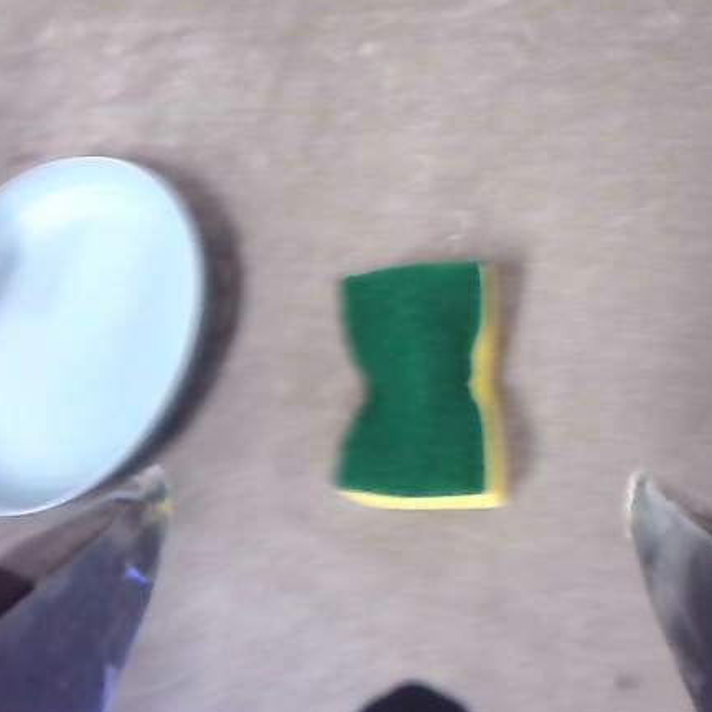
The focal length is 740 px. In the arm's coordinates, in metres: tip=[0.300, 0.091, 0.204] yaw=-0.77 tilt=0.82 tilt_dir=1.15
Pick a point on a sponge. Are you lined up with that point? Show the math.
Sponge: at (424, 442)
Spot straight below the gripper: (571, 602)
Gap right in the image ≈ -0.048 m
Gap up in the image ≈ 0.059 m
Image right, in the arm's axes = (cos(yaw), sin(yaw)) = (cos(-0.77), sin(-0.77)) = (0.718, -0.696)
Image up, in the arm's axes = (-sin(yaw), cos(yaw)) = (0.696, 0.718)
Move = gap right × image right + gap up × image up = -0.048 × (0.718, -0.696) + 0.059 × (0.696, 0.718) = (0.007, 0.076) m
New position = tip + move = (0.300, 0.091) + (0.007, 0.076) = (0.307, 0.167) m
Distance to move = √(0.007² + 0.076²) = 0.076 m
Lined up (within 0.02 m)? 0.076 ≥ 0.02, so no
